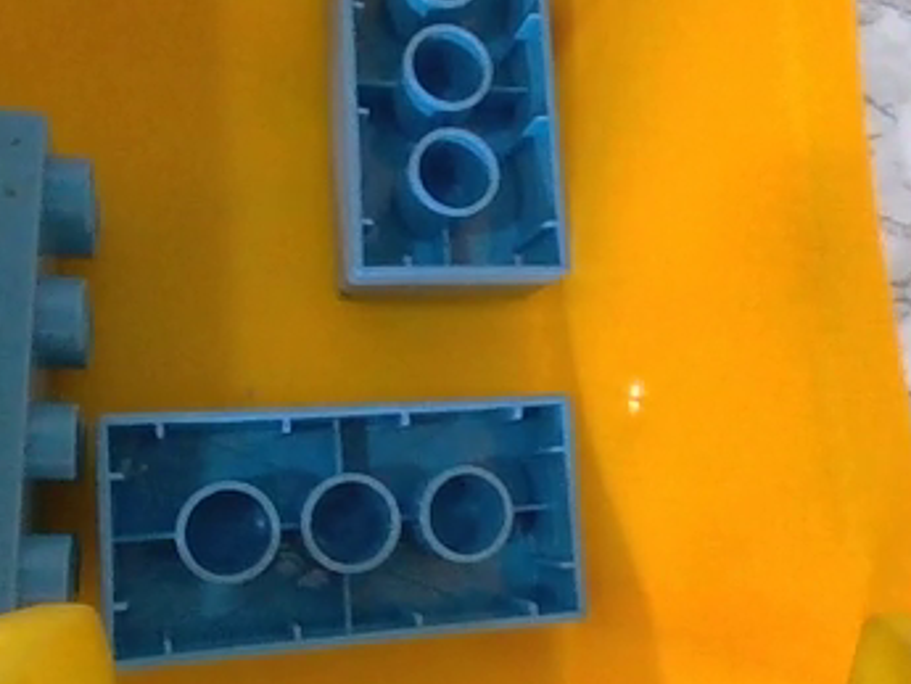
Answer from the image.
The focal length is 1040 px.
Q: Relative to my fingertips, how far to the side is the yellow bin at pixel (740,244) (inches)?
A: right: 1 in
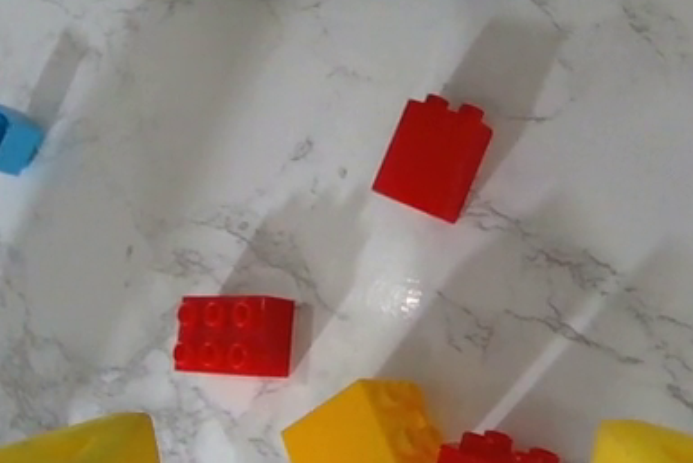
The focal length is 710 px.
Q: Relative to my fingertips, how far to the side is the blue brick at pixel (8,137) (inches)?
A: left: 9 in
